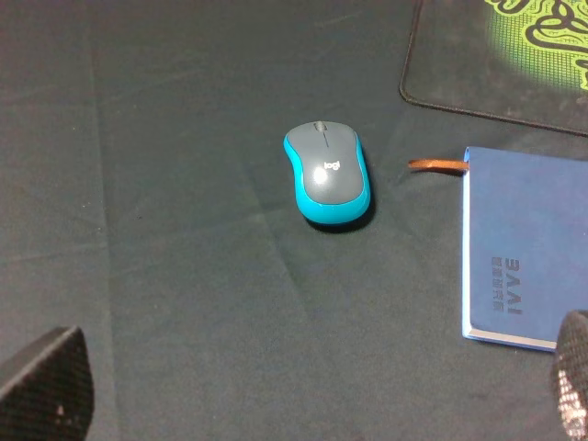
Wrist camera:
Input: Range to the point at <464, 302>?
(A) 191 mm
(B) 96 mm
(C) 380 mm
(D) 48 mm
Output: (C) 380 mm
Input: camera to the point at <338, 329> distance pls
(A) 369 mm
(B) 213 mm
Output: (A) 369 mm
Input: Depth to the point at <497, 200>, please.
(A) 414 mm
(B) 884 mm
(C) 1887 mm
Output: (A) 414 mm
